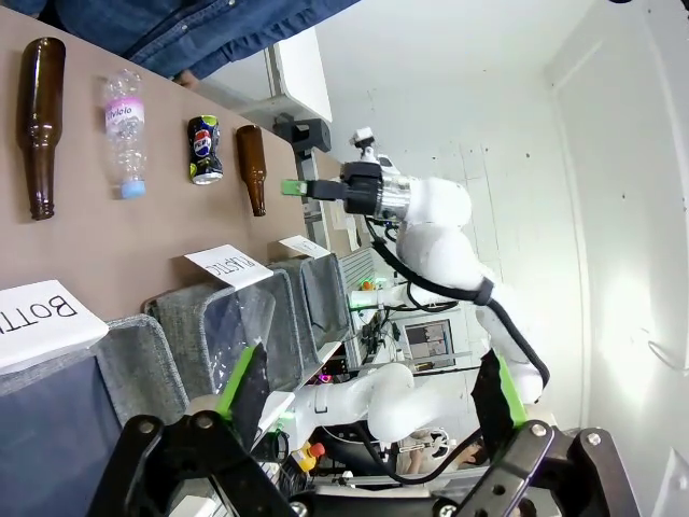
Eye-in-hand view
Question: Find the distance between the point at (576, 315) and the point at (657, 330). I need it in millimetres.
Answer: Estimated: 1202 mm.

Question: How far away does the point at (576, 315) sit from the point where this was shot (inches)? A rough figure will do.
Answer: About 117 in from the camera.

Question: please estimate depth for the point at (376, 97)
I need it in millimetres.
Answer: Its depth is about 3274 mm.

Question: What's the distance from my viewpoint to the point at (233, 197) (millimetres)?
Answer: Its depth is about 748 mm.

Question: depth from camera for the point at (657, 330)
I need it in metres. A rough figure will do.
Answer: Depth: 1.79 m.

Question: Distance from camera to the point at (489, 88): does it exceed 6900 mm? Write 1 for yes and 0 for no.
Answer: 0

